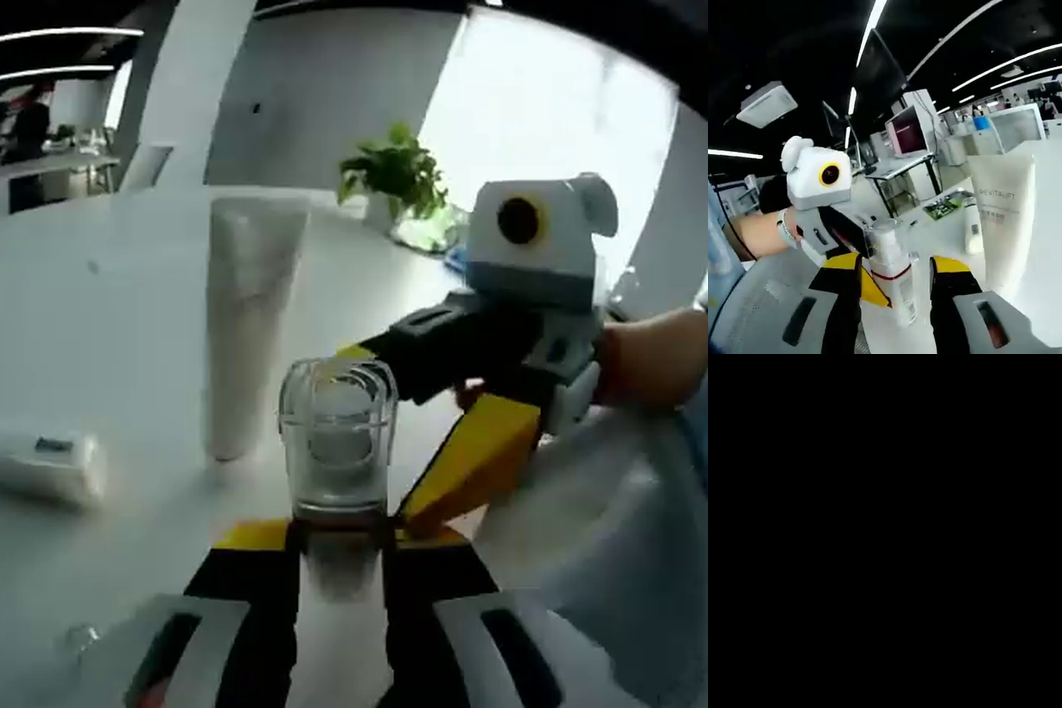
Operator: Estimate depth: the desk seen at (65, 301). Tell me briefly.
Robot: The range from the camera to the desk seen at (65, 301) is 31.2 cm.
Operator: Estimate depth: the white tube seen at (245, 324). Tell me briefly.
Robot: The white tube seen at (245, 324) lies at roughly 14.8 cm from the camera.
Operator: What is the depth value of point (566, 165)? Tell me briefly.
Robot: The range from the camera to point (566, 165) is 172.5 cm.
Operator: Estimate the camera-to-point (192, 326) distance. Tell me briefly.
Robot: The camera sees point (192, 326) at a depth of 35.2 cm.
